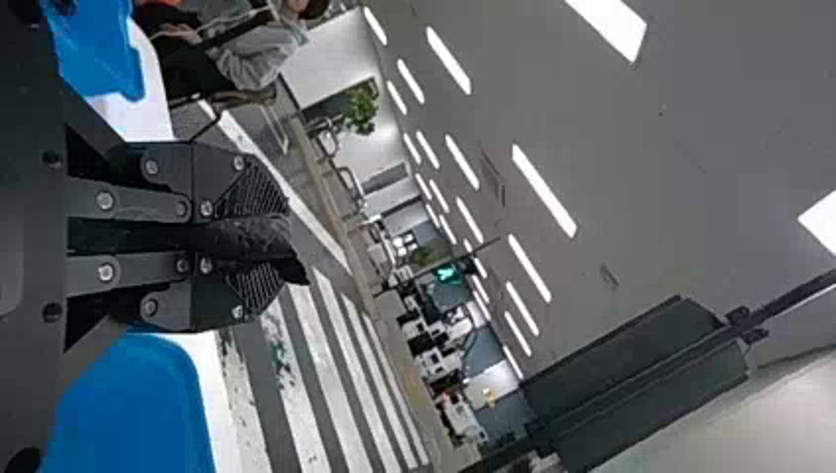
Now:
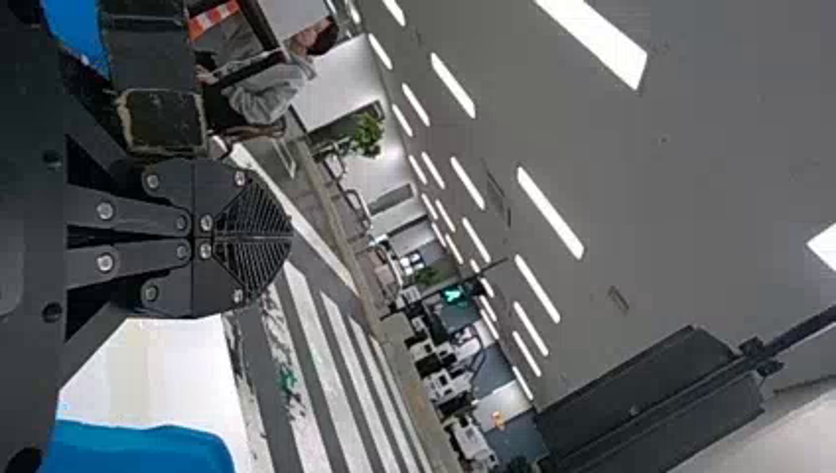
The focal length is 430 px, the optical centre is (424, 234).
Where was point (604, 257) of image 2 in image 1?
[597, 238]
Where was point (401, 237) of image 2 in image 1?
[395, 217]
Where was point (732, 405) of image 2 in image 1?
[718, 370]
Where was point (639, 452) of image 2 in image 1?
[626, 416]
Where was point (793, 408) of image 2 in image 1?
[775, 380]
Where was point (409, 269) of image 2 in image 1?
[402, 249]
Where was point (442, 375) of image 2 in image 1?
[434, 353]
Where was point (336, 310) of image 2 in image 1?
[328, 287]
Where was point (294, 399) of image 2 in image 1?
[284, 369]
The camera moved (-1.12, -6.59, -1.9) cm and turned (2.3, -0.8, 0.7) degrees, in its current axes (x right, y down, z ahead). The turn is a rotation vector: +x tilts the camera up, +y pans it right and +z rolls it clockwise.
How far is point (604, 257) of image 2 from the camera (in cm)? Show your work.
Same point in image 1: (597, 238)
Lens distortion: small
Without the rotation = (597, 238) rotated by (-2.3, 0.8, -0.7) degrees = (604, 253)
Shift in y = 253 - 257 = -4 px, too small to triangulate
Depth ≈ 411.8 cm
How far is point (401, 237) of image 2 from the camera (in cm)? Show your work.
Same point in image 1: (395, 217)
Lens distortion: small
Without the rotation = (395, 217) rotated by (-2.3, 0.8, -0.7) degrees = (401, 235)
Shift in y = 235 - 237 = -2 px, too small to triangulate
Depth ≈ 825.6 cm
